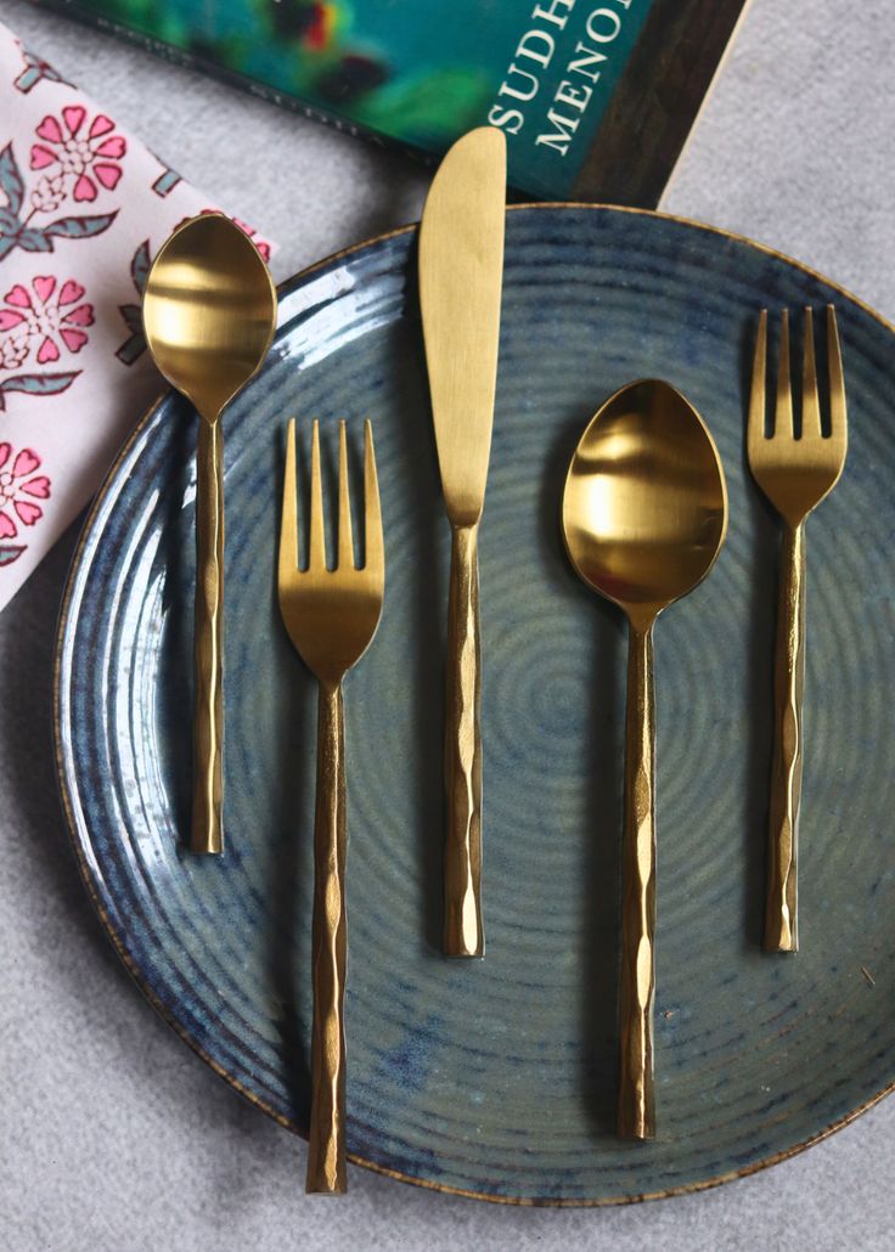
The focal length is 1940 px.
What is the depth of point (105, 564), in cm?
51.9
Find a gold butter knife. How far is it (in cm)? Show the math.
Location: (463, 471)
Opposite edges: (463, 953), (469, 133)
Size in pixels = √((469 - 463)² + (953 - 133)²) = 820 px
Physical size ≈ 22.3 cm
Depth = focal length × physical size / size in pixels = 1940 × 22.3 / 820 = 52.8 cm
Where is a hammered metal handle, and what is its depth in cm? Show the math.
Location: (637, 900)
Opposite edges: (634, 1135), (637, 629)
Size in pixels = √((637 - 634)² + (1135 - 629)²) = 506 px
Physical size ≈ 13.4 cm
Depth = focal length × physical size / size in pixels = 1940 × 13.4 / 506 = 51.4 cm
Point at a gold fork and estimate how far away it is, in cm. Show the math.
Location: (328, 653)
Opposite edges: (328, 1191), (341, 427)
Size in pixels = √((341 - 328)² + (1191 - 427)²) = 764 px
Physical size ≈ 20.4 cm
Depth = focal length × physical size / size in pixels = 1940 × 20.4 / 764 = 51.8 cm
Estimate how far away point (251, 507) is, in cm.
53.1
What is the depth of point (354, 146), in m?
0.56
